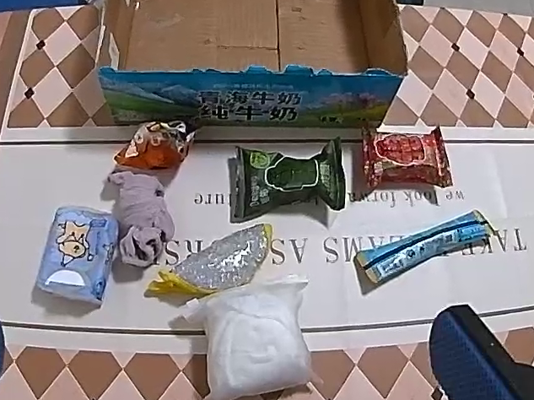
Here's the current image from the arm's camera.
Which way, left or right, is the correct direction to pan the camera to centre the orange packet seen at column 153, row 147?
left
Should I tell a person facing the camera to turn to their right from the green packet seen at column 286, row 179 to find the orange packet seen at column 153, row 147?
yes
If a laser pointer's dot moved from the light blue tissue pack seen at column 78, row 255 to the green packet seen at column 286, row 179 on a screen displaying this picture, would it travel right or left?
right
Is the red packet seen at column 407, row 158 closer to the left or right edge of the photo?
right
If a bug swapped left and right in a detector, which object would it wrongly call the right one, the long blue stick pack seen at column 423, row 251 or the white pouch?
the white pouch
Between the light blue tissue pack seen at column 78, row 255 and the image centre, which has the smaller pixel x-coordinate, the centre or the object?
the object
